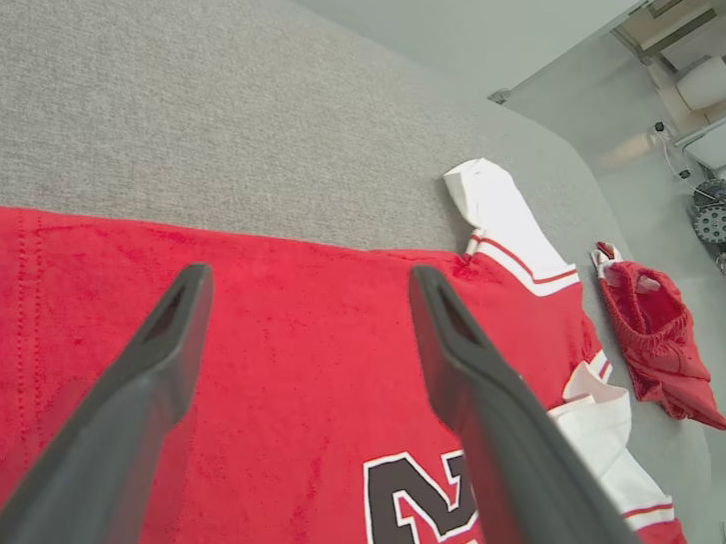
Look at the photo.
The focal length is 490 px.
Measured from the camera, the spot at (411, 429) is 245 mm away.
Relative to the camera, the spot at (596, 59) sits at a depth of 2954 mm.
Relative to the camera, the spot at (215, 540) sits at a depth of 164 mm.
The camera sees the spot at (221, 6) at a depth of 282 mm.
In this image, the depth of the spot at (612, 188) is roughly 2307 mm.
